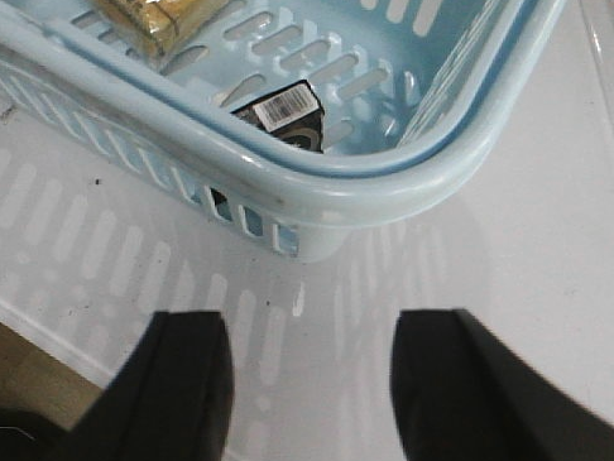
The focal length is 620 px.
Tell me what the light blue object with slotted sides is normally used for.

It is normally used for holding and carrying small items.

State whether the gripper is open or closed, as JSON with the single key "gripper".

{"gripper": "open"}

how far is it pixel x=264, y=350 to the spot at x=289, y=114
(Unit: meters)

0.131 meters

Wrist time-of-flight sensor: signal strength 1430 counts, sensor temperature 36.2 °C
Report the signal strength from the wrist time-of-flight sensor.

1430 counts

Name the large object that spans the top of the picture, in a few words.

a plastic basket

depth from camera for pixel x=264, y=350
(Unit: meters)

0.350 meters

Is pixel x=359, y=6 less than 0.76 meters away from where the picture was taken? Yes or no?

yes

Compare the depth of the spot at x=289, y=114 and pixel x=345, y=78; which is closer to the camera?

the spot at x=289, y=114

